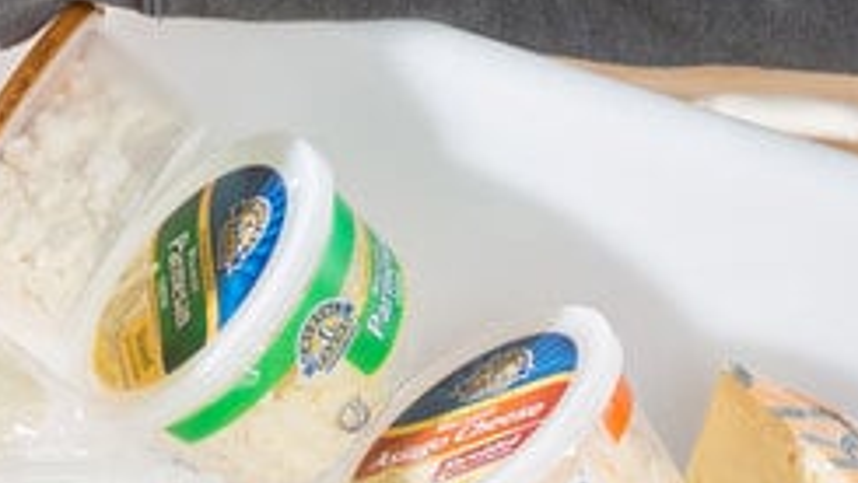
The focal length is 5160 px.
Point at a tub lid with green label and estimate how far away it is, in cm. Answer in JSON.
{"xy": [218, 285], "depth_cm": 166.4}
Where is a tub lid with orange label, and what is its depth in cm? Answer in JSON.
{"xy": [485, 432], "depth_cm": 162.8}
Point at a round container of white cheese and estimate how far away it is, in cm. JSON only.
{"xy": [50, 180], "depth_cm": 171.5}
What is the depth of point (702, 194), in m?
1.692
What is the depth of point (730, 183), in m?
1.685
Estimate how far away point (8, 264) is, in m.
1.719
